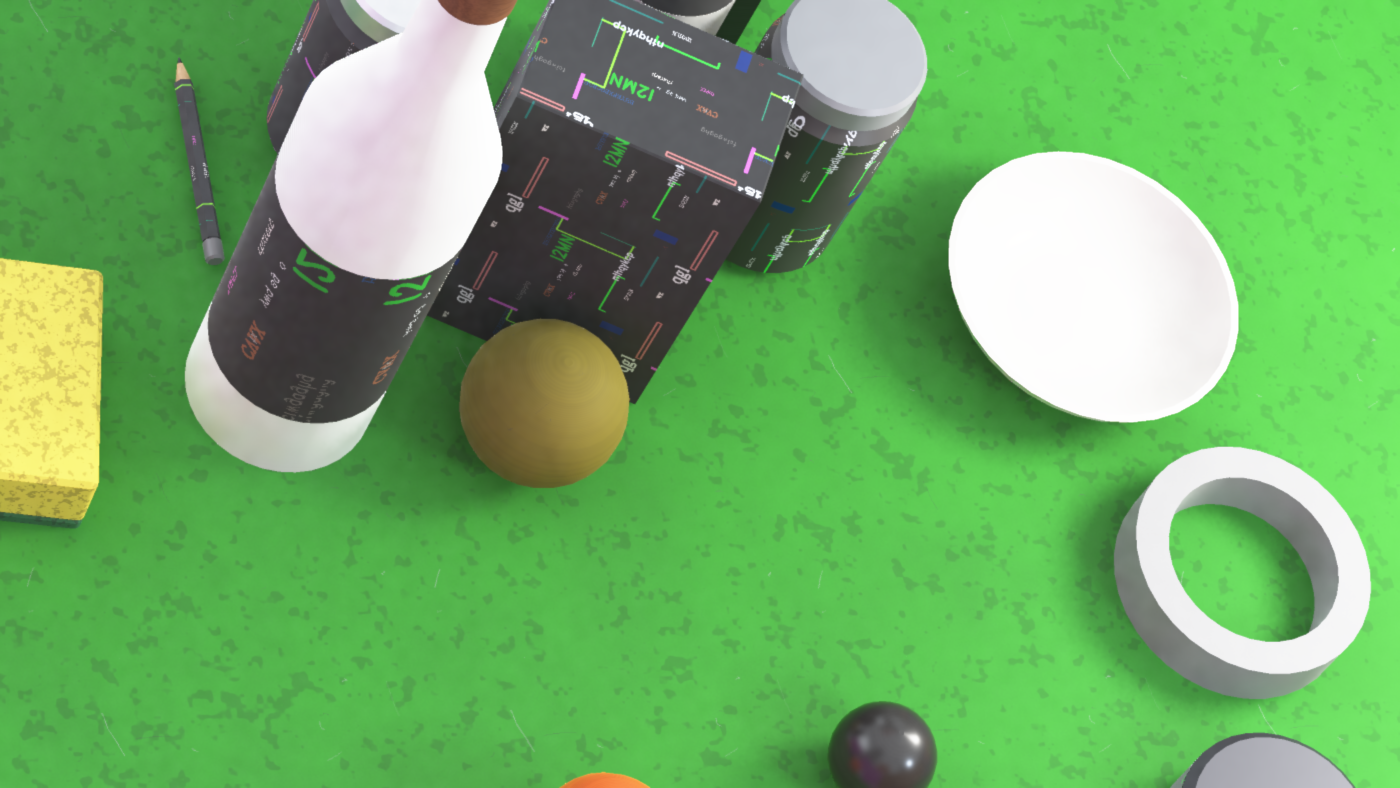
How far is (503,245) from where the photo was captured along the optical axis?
6.040 ft

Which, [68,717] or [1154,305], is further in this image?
[1154,305]

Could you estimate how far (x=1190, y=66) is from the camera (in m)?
2.085

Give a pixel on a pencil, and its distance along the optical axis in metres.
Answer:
[198,167], 1.886 metres

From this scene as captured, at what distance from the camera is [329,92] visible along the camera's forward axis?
1.684 m

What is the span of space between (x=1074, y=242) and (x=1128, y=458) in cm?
10.2

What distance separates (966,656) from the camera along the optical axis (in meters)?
1.896

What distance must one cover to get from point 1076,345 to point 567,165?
294 millimetres

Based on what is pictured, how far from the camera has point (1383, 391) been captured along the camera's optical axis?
79.91 inches

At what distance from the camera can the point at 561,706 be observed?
1.826 meters

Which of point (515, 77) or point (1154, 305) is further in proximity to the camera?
point (1154, 305)

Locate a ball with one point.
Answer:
(882, 748)

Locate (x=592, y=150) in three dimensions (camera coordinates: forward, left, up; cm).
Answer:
(177.7, 4.1, 9.2)

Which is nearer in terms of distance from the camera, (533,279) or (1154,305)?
(533,279)

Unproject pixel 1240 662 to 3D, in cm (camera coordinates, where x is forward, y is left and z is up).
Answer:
(190.7, -21.9, -10.9)

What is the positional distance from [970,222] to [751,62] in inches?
7.97

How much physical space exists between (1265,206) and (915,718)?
1.155ft

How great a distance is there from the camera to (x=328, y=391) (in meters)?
1.785

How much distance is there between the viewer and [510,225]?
1829 mm
